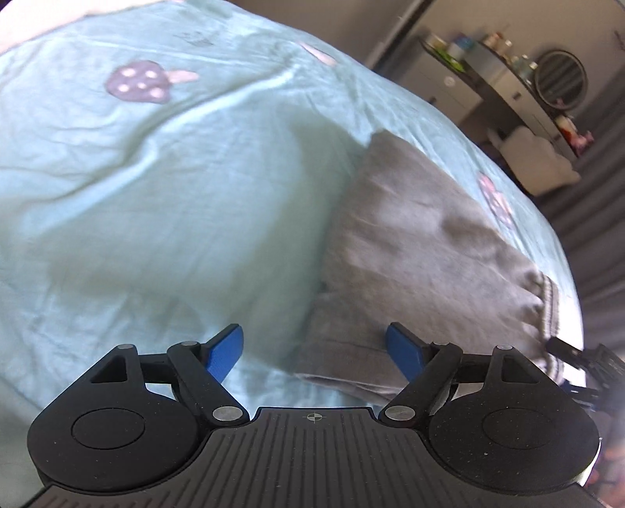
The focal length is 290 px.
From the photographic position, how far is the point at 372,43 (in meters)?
1.396

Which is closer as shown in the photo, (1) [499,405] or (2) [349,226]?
(1) [499,405]

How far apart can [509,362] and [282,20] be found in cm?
200.2

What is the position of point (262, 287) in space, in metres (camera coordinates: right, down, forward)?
(-0.036, 0.020, 0.200)

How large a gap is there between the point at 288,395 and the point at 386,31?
5.639 ft

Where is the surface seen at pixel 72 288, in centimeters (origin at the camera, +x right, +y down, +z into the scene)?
(-14.9, 1.9, 13.3)

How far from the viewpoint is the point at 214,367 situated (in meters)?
0.102

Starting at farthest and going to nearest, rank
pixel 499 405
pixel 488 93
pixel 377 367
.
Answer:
pixel 488 93 > pixel 377 367 > pixel 499 405

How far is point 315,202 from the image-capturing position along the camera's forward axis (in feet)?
0.855

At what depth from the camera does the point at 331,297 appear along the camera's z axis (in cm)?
17.5

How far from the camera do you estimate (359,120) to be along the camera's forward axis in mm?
370

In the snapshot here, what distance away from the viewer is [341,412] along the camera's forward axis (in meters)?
0.062

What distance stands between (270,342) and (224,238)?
0.264 feet

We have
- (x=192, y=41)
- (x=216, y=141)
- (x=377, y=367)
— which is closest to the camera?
(x=377, y=367)

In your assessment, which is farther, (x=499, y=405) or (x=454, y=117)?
(x=454, y=117)

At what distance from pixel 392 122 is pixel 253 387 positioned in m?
0.406

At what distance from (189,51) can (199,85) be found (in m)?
0.097

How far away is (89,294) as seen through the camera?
138 millimetres

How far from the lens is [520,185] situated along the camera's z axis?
1.339 meters

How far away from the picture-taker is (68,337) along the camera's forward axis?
0.121 metres

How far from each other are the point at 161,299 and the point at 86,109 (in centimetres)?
21.6

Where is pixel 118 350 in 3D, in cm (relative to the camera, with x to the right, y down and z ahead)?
(-6.8, 3.2, 8.1)
